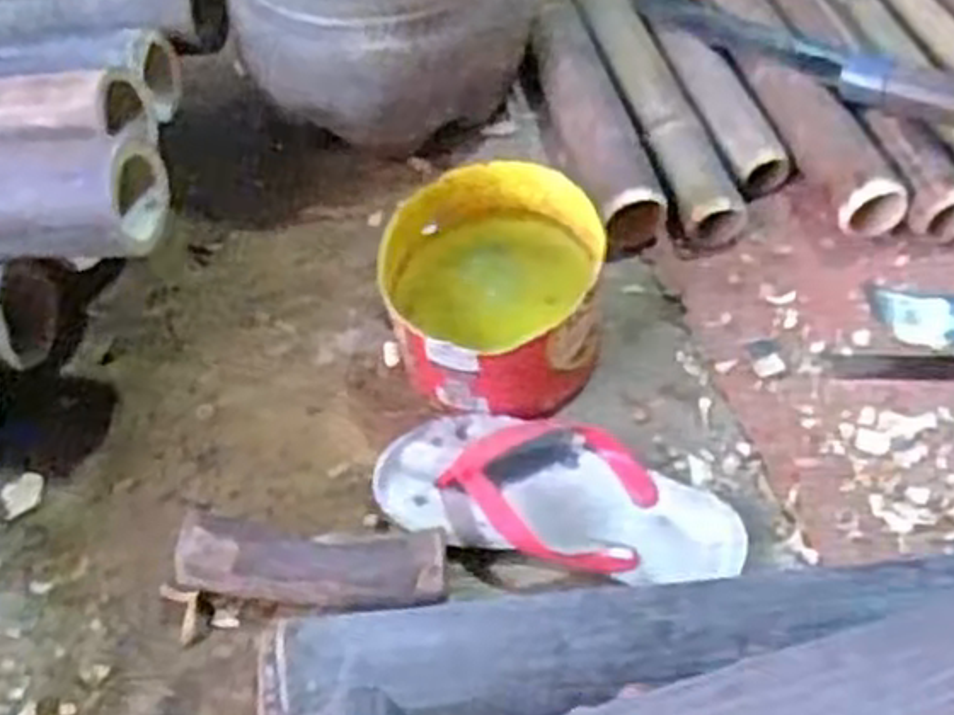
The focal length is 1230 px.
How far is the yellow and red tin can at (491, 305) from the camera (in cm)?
84.8
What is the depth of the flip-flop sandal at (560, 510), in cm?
79.8
